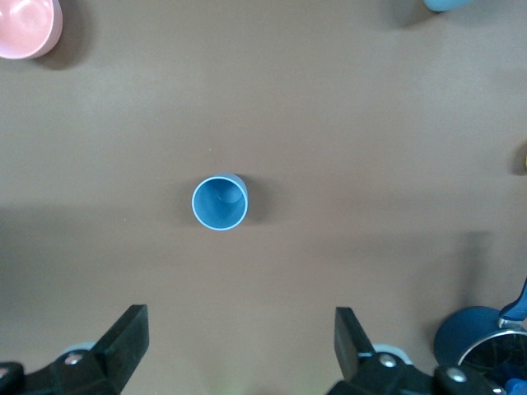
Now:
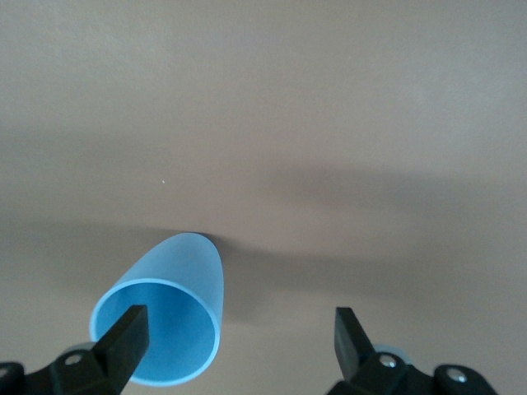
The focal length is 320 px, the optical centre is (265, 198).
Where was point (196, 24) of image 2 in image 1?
[216, 69]
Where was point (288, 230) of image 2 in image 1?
[278, 165]
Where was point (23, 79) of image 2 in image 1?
[139, 109]
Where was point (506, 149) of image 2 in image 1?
[384, 102]
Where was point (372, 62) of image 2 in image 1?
[303, 71]
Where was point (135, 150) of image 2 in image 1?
[194, 135]
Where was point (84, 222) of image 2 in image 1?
[172, 177]
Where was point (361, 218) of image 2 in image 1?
[316, 152]
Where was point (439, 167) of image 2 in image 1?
[351, 118]
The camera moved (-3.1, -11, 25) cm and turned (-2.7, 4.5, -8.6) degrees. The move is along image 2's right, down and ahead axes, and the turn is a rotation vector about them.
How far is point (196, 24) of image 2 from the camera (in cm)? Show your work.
Match in image 1: (216, 69)
Lens distortion: small
Corrected for the turn = (216, 69) rotated by (2.7, -4.5, 8.6) degrees = (211, 41)
Disparity in y = 41 - 24 = 17 px
Pixels from centre = 41 - 198 = -157 px
Depth = (focal length · move down - pixels from centre · move ahead) / disparity = (320 · (-11) - (-157) · 25) / 17 = (-3520 - (-3925)) / 17 = 405 / 17 = 23.8 cm
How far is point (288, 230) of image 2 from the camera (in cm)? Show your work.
Match in image 1: (278, 165)
Lens distortion: small
Corrected for the turn = (278, 165) rotated by (2.7, -4.5, 8.6) degrees = (259, 150)
Disparity in y = 150 - 230 = -80 px
Pixels from centre = 150 - 198 = -48 px
Depth = (focal length · move down - pixels from centre · move ahead) / disparity = (320 · (-11) - (-48) · 25) / (-80) = (-3520 - (-1200)) / (-80) = -2320 / (-80) = 29.0 cm
